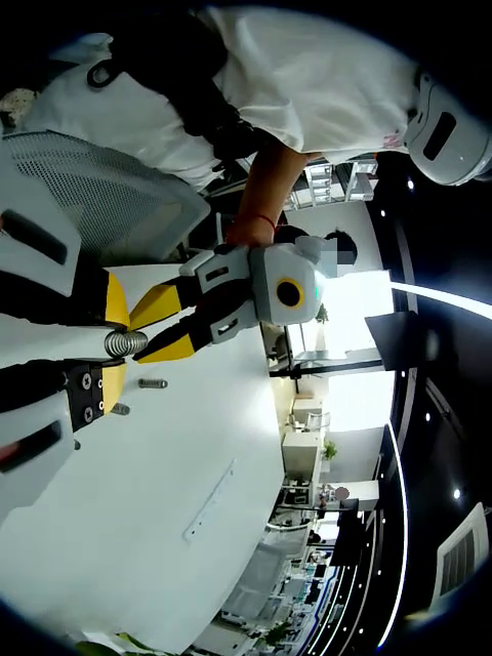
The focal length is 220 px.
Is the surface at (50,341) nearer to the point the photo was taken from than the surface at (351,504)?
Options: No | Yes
Yes
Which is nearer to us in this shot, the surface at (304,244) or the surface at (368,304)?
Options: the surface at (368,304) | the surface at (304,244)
the surface at (304,244)
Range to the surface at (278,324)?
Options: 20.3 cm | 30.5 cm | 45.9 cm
20.3 cm
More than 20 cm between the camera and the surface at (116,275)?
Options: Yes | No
Yes
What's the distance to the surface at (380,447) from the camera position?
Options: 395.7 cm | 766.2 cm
395.7 cm
